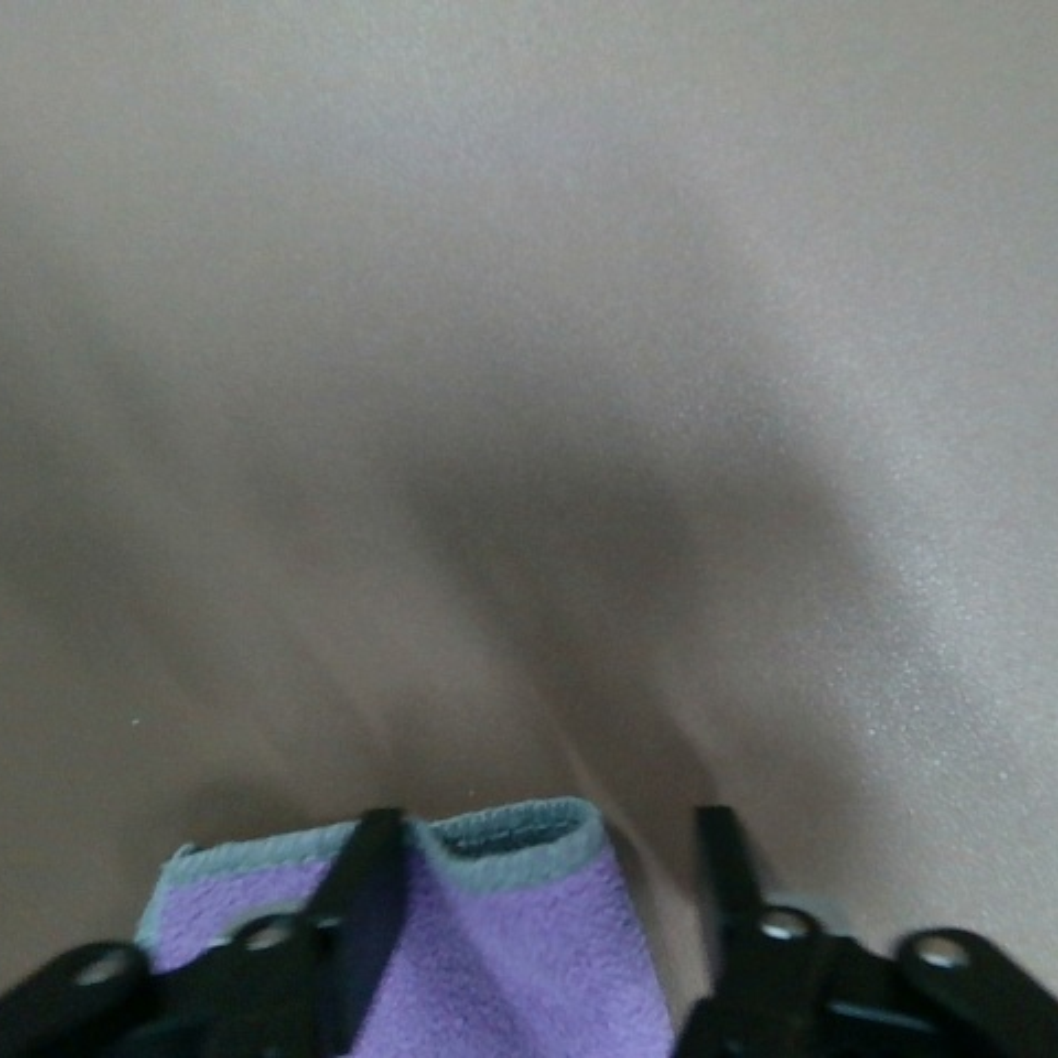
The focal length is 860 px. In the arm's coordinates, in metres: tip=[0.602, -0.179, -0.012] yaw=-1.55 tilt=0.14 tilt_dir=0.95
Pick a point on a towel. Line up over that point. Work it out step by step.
Towel: pixel (521, 959)
Where the gripper would land: (551, 842)
Offset right in the picture ≈ -0.001 m
Offset up in the picture ≈ -0.009 m
Picture right, in the arm's axes = (cos(yaw), sin(yaw)) = (cos(-1.55), sin(-1.55)) = (0.021, -1.000)
Picture up, in the arm's axes = (-sin(yaw), cos(yaw)) = (1.000, 0.021)
Move = offset right · picture right + offset up · picture up = -0.001 · (0.021, -1.000) + (-0.009) · (1.000, 0.021) = (-0.009, 0.001) m
Target = tip + move = (0.602, -0.179) + (-0.009, 0.001) = (0.593, -0.178) m
Distance to move = √((-0.009)² + 0.001²) = 0.009 m
Already lined up (within 0.02 m)? 0.009 < 0.02, so yes
